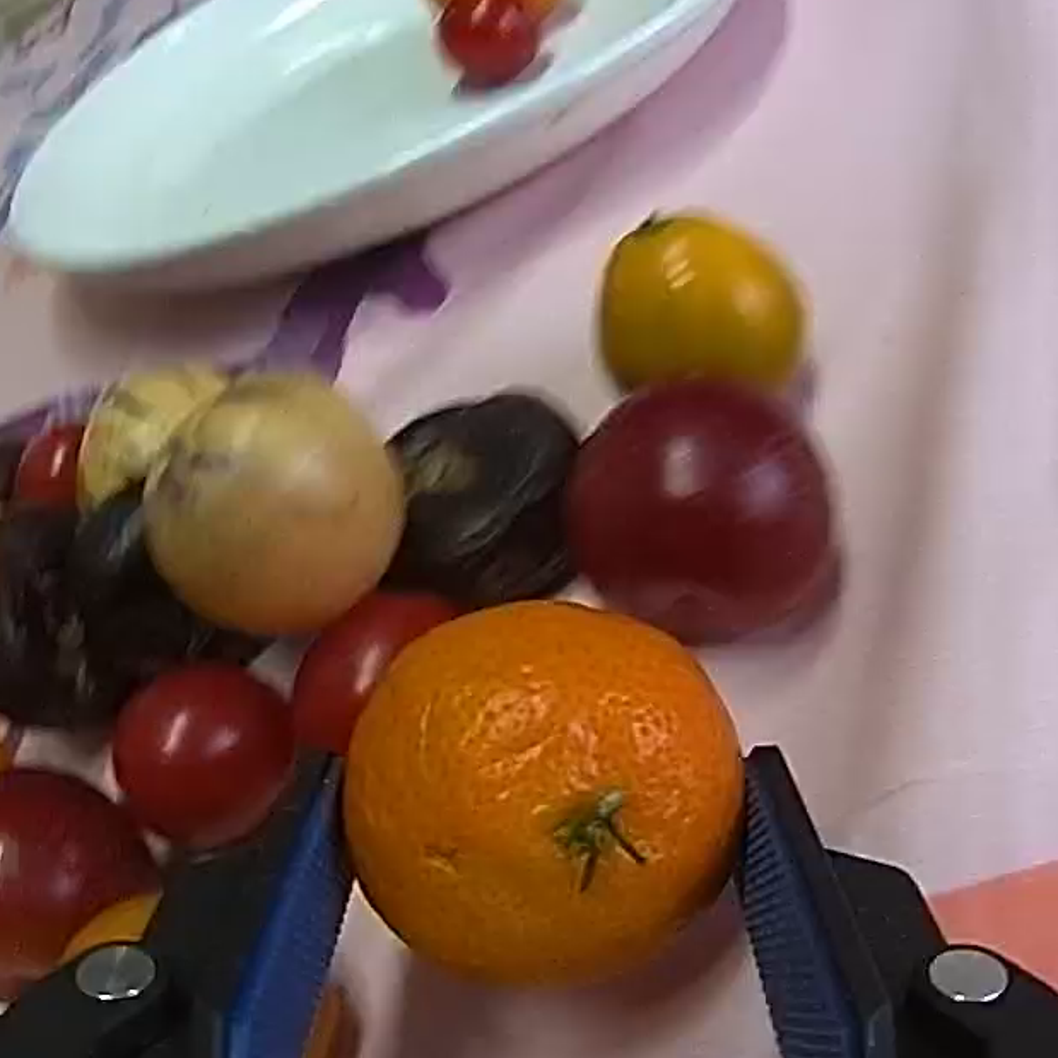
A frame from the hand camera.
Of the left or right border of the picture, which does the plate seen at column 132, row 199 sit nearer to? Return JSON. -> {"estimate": "left"}
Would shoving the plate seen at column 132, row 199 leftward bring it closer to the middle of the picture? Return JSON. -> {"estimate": "no"}
